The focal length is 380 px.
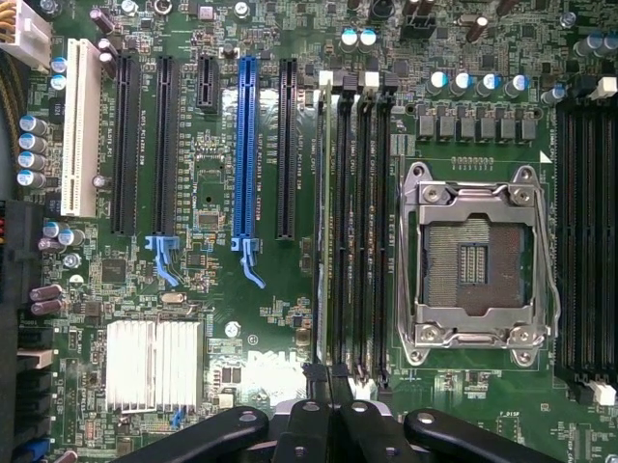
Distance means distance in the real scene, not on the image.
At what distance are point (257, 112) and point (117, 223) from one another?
3.58 inches

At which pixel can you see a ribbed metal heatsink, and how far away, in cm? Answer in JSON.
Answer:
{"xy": [154, 365], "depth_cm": 18.6}

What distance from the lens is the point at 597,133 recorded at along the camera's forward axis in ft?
0.651

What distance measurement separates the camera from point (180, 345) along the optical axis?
188mm

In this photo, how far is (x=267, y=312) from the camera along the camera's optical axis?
0.641 feet

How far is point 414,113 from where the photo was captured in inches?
7.84

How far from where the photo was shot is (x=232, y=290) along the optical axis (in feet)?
0.642

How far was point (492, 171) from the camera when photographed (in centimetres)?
19.9

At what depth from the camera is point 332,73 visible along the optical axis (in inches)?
7.10

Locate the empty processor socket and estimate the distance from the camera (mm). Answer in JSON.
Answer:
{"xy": [473, 260], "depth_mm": 195}

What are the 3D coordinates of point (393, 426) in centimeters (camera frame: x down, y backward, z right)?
(4.4, -8.8, 2.0)

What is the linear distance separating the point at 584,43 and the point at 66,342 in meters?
0.312

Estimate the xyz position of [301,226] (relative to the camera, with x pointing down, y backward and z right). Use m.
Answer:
(-0.005, -0.197, -0.003)

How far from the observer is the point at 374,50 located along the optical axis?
0.200 m

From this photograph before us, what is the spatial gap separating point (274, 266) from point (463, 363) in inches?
4.31

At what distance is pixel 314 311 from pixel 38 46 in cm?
19.2

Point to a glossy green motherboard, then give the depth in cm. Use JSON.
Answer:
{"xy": [212, 289], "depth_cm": 19.6}
